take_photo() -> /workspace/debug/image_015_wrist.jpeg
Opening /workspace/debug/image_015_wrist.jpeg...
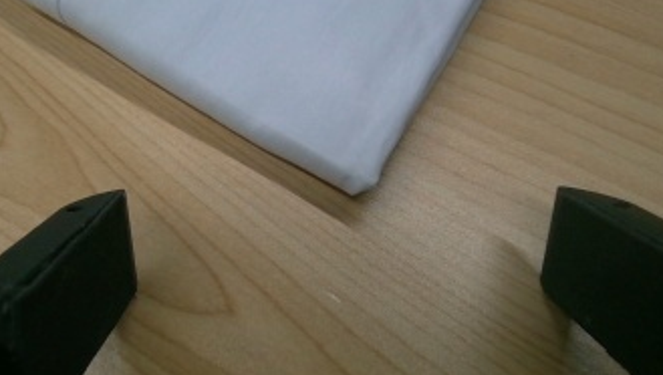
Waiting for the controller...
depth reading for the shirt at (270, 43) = 10.7 centimetres
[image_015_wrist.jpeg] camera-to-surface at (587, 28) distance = 13.8 centimetres
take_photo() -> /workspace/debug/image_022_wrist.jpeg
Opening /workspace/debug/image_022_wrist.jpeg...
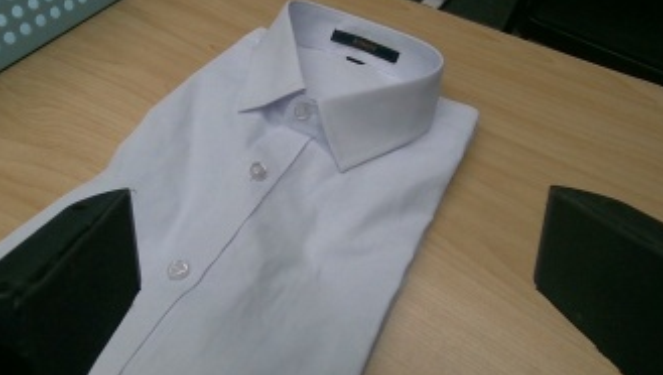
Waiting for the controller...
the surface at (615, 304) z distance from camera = 7.8 centimetres
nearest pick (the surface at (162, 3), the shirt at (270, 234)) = The shirt at (270, 234)
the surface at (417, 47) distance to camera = 34.3 centimetres
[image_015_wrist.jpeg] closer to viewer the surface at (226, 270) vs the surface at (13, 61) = The surface at (226, 270)
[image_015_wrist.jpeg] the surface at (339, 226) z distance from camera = 10.5 centimetres
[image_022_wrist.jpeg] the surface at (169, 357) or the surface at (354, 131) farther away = The surface at (354, 131)
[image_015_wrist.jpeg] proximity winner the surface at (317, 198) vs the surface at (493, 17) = The surface at (317, 198)
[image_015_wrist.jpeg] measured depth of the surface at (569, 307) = 9.1 centimetres
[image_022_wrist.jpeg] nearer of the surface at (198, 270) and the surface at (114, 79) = The surface at (198, 270)
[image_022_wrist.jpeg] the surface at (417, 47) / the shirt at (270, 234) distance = 19.5 centimetres
